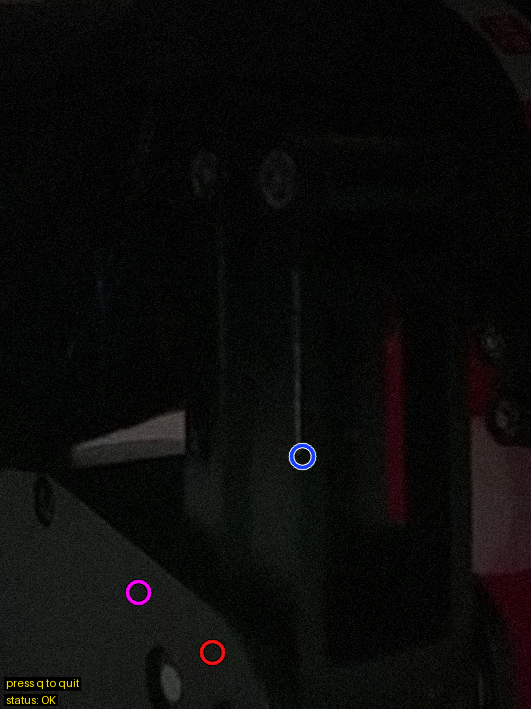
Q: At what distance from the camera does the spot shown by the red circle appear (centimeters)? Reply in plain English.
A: Roughly 9.8 centimetres from the viewpoint.
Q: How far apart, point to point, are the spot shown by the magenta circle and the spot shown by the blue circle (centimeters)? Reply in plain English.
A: I'd say 2.5 centimetres.
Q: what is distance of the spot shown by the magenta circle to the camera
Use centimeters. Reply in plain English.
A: 10.7 centimetres.
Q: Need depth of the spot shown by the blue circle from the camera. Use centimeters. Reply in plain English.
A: Close to 9.4 centimetres.
